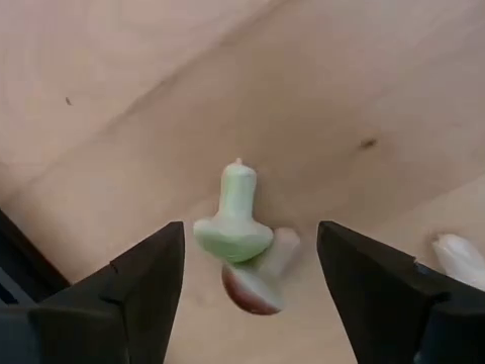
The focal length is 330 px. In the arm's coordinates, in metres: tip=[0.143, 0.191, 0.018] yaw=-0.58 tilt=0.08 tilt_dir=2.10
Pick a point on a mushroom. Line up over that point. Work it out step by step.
Mushroom: pixel (231, 236)
Where the gripper would land: (251, 229)
Offset right in the image ≈ -0.007 m
Offset up in the image ≈ -0.001 m
Image right, in the arm's axes = (cos(yaw), sin(yaw)) = (cos(-0.58), sin(-0.58)) = (0.836, -0.548)
Image up, in the arm's axes = (-sin(yaw), cos(yaw)) = (0.548, 0.836)
Move = offset right × image right + offset up × image up = -0.007 × (0.836, -0.548) + (-0.001) × (0.548, 0.836) = (-0.006, 0.003) m
Goal = tip + move = (0.143, 0.191) + (-0.006, 0.003) = (0.137, 0.194) m
Length of the move = √((-0.006)² + 0.003²) = 0.007 m
Lined up already (within 0.02 m)? 0.007 < 0.02, so yes
